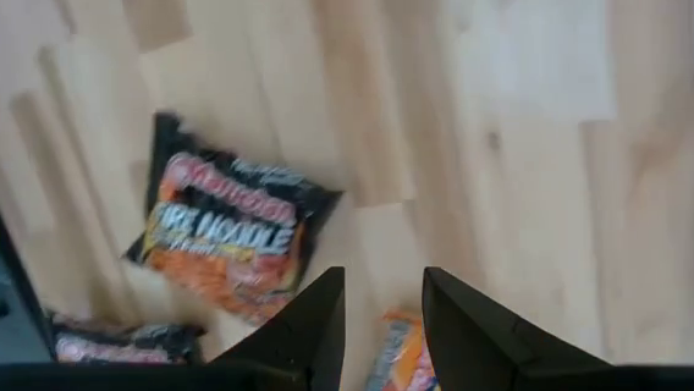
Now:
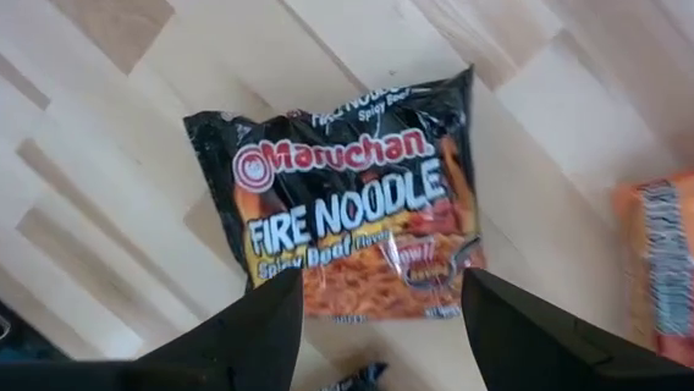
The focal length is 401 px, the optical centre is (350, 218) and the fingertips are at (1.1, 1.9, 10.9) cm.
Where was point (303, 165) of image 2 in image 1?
[210, 187]
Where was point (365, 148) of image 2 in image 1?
[255, 199]
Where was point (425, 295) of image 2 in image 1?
[240, 304]
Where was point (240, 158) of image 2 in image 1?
[176, 158]
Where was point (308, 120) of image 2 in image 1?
[230, 161]
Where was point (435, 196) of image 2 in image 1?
[276, 252]
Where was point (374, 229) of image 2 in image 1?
[230, 250]
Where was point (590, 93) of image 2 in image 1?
[410, 244]
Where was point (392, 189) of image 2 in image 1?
[254, 232]
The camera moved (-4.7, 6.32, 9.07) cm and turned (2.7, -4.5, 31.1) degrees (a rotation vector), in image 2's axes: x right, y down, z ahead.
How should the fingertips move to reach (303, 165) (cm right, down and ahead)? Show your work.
Same point in image 1: (210, 187)
Lens distortion: small
Without the rotation = (210, 187) rotated by (-2.7, 4.5, -31.1) degrees = (252, 272)
Disparity in y = 272 − 165 = 107 px
Pixels from centre = 272 − 218 = 54 px
Depth = (focal length × move down − pixels from centre × move ahead) ÷ disparity = (401 × 6.32 − 54 × 9.07) ÷ 107 = (2534.32 − 489.78) ÷ 107 = 2044.54 ÷ 107 = 19.1 cm
Right of the camera = (x − centre x) × depth ÷ focal length = (303 − 350) × 19.1 ÷ 401 = -2.2 cm
Down from the camera = (y − centre y) × depth ÷ focal length = (165 − 218) × 19.1 ÷ 401 = -2.5 cm
Offset = (right, down, depth) − fingertips = (-2.2, -2.5, 19.1) − (1.1, 1.9, 10.9) = (-3.3, -4.4, 8.2) cm
If I closed now, would that point be between the fingertips? no
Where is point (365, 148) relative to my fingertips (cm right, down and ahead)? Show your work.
Same point in image 1: (255, 199)
Lens distortion: small
Without the rotation = (255, 199) rotated by (-2.7, 4.5, -31.1) degrees = (295, 260)
Disparity in y = 260 − 148 = 112 px
Pixels from centre = 260 − 218 = 42 px
Depth = (focal length × move down − pixels from centre × move ahead) ÷ disparity = (401 × 6.32 − 42 × 9.07) ÷ 112 = (2534.32 − 380.94) ÷ 112 = 2153.38 ÷ 112 = 19.2 cm
Right of the camera = (x − centre x) × depth ÷ focal length = (365 − 350) × 19.2 ÷ 401 = 0.7 cm
Down from the camera = (y − centre y) × depth ÷ focal length = (148 − 218) × 19.2 ÷ 401 = -3.4 cm
Offset = (right, down, depth) − fingertips = (0.7, -3.4, 19.2) − (1.1, 1.9, 10.9) = (-0.4, -5.3, 8.3) cm
If I closed now, would that point be between the fingertips? no
